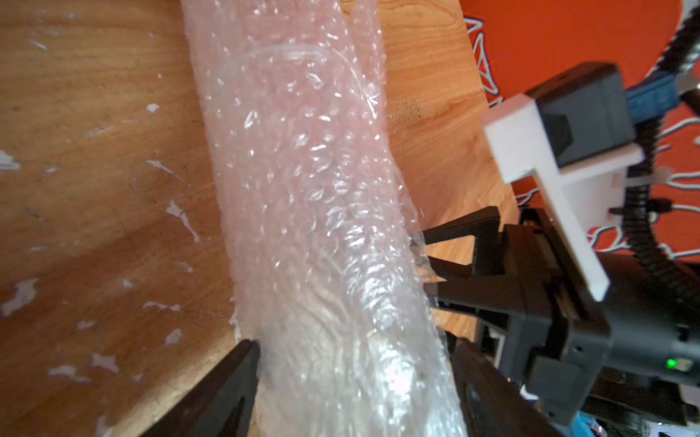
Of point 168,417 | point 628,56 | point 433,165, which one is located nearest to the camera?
point 168,417

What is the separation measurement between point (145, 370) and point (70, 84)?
0.370 feet

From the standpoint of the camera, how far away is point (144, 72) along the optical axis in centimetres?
11.3

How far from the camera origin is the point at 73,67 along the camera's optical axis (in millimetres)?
98

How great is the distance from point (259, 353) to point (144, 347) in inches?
2.01

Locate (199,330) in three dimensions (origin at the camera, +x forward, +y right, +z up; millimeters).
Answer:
(116, -73, -52)

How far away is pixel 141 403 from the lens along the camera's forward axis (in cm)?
10.0

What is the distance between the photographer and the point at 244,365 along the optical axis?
0.08m

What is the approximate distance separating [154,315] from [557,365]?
0.605ft

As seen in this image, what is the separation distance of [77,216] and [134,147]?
0.109 ft

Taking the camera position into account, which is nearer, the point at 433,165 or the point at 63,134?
the point at 63,134

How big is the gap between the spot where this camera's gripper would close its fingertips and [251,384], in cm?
3.9

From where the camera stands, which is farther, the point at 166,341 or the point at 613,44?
the point at 613,44

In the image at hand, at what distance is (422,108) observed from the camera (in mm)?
280

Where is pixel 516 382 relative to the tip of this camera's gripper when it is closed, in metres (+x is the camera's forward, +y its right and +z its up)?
(0.034, 0.086, -0.034)

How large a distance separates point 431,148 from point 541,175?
0.18 metres

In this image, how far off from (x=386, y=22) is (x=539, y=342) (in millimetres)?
281

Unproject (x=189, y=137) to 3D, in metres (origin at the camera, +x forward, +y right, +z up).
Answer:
(0.122, -0.082, 0.035)

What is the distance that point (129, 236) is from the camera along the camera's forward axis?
4.07 inches

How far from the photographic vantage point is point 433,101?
0.30 meters

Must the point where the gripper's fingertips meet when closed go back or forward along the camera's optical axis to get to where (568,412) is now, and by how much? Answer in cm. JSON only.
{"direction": "forward", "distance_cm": 2.6}

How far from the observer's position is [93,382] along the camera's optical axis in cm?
9.2

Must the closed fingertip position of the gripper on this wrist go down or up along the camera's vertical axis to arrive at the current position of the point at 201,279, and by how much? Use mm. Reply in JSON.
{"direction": "up", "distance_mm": 20}

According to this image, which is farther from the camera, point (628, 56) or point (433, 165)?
point (628, 56)

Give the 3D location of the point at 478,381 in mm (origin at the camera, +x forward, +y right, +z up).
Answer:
(72, 37, -47)

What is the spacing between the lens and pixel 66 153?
0.309ft

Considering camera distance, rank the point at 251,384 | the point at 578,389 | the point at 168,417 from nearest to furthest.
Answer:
the point at 168,417 → the point at 251,384 → the point at 578,389
